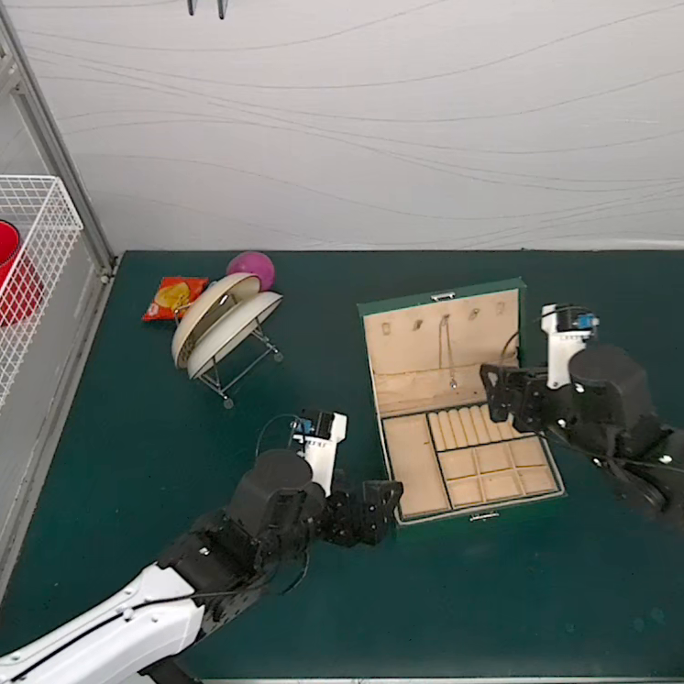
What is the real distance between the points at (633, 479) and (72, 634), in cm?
47.5
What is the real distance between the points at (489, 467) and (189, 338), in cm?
44.5
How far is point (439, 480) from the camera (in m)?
0.895
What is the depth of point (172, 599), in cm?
56.0
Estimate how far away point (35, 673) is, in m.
0.468
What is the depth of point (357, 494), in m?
0.725
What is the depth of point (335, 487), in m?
0.730
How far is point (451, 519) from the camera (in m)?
0.859
